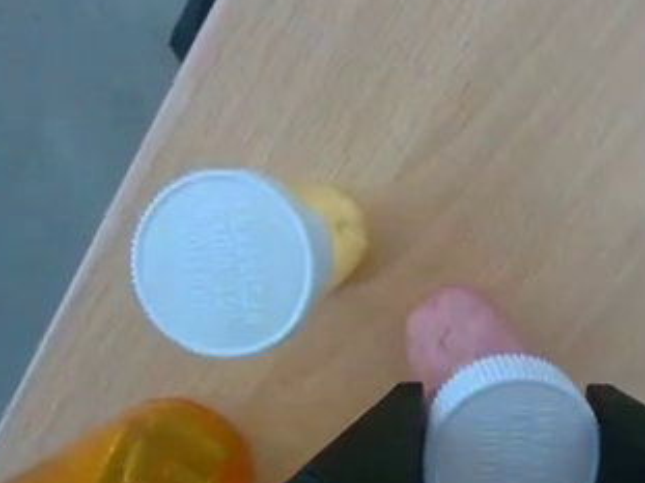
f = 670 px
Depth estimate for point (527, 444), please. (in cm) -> 8.5 centimeters
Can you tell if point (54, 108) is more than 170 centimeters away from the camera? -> no
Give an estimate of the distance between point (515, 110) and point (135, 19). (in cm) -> 115.2 centimeters
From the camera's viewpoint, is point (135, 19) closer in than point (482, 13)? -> no
